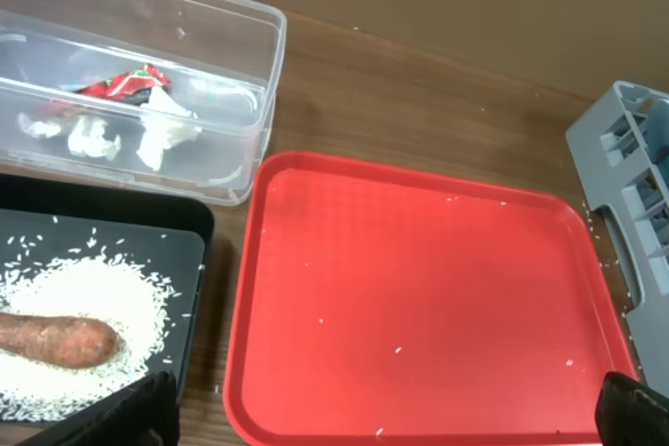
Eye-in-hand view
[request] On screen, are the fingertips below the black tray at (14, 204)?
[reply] Yes.
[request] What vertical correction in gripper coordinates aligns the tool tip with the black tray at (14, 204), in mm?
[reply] Move 59 mm down.
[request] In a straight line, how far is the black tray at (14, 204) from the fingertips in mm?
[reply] That's about 417 mm.
